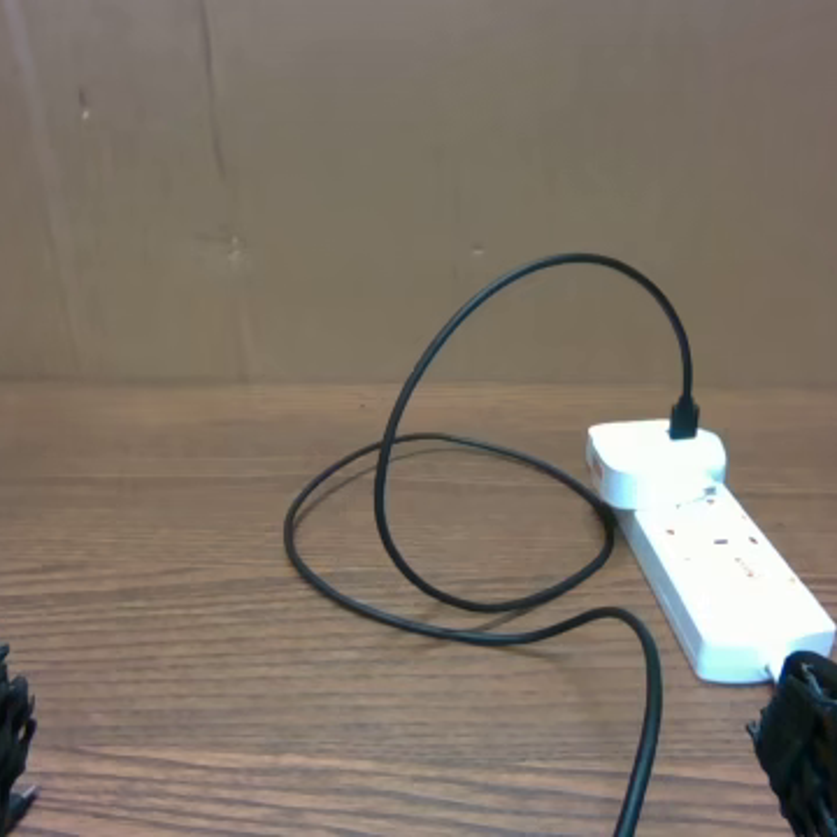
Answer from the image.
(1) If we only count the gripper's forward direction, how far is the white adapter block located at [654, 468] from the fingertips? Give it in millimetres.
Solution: Around 279 millimeters forward.
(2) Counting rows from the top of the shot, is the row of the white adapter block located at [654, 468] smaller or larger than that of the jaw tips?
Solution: The row number is smaller for the white adapter block located at [654, 468].
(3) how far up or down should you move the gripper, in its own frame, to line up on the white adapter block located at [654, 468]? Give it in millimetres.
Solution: Move the gripper 119 millimeters down.
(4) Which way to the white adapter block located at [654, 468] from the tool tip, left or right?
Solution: That's right.
